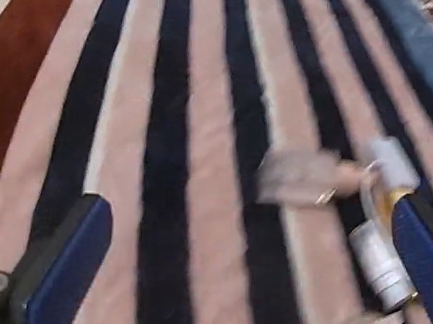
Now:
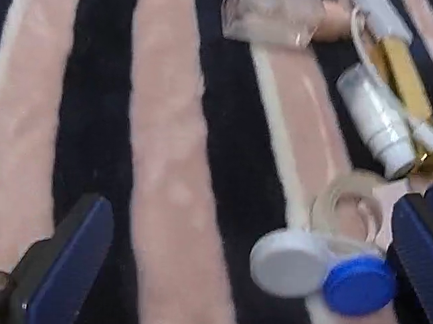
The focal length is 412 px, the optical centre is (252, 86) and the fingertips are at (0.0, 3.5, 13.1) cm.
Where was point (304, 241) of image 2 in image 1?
out of view
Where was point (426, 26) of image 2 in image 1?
out of view
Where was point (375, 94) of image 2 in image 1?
[380, 245]
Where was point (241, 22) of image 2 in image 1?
[273, 190]
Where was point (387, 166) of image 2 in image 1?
[386, 303]
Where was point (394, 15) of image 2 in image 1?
[403, 163]
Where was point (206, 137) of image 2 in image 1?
[247, 285]
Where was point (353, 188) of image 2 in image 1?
[358, 321]
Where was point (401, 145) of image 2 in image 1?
[398, 286]
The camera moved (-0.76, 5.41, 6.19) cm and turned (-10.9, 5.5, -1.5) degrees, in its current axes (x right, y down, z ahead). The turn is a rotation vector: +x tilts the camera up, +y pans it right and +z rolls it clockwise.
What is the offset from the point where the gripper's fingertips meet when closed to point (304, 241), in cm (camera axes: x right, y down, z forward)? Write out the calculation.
In image 1: out of view, so can't triangulate
Depth by eye ≈ 14.4 cm
Right of the camera ≈ 1.9 cm
Down from the camera ≈ 5.8 cm
Offset = (right, down, depth) - fingertips = (1.9, 5.8, 14.4) - (0.0, 3.5, 13.1) = (1.9, 2.3, 1.3) cm
Would closing now pinch that exact spot? no
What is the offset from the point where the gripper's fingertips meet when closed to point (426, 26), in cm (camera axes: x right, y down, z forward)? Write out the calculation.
In image 1: out of view, so can't triangulate
Depth by eye ≈ 30.3 cm
Right of the camera ≈ 13.8 cm
Down from the camera ≈ -4.7 cm
Offset = (right, down, depth) - fingertips = (13.8, -4.7, 30.3) - (0.0, 3.5, 13.1) = (13.8, -8.2, 17.2) cm
Would closing now pinch that exact spot? no
